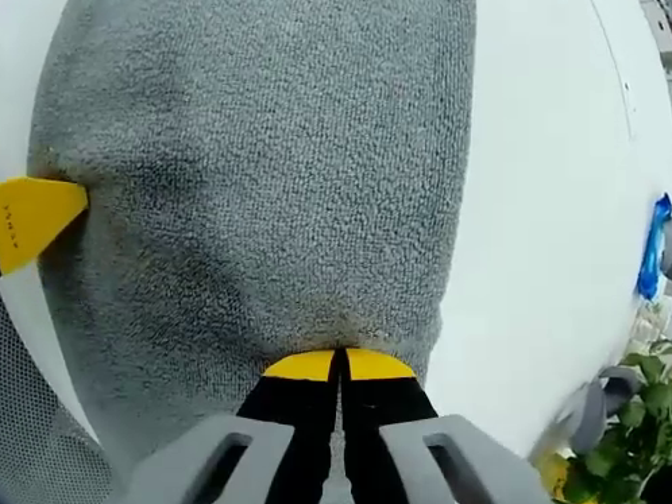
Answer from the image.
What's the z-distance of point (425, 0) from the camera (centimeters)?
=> 7.9 centimeters
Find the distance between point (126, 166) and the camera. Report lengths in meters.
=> 0.077 meters
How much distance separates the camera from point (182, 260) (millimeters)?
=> 93 millimeters
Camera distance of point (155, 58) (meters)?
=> 0.069 meters
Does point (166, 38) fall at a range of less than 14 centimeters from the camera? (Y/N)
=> Y
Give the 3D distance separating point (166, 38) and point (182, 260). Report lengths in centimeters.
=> 8.4 centimeters
